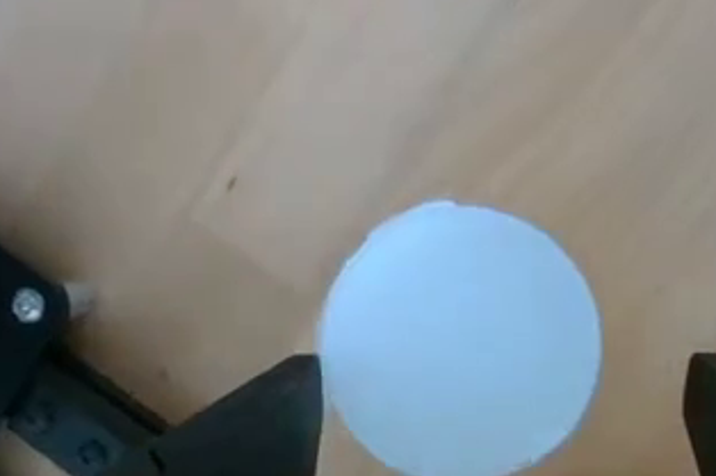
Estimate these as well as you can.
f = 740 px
width of the round white cap at pixel column 459, row 317? [centimeters] Number only.
4.5
Tell me the distance between the camera and the round white cap at pixel column 459, row 317. [centimeters] Number only.
11.8
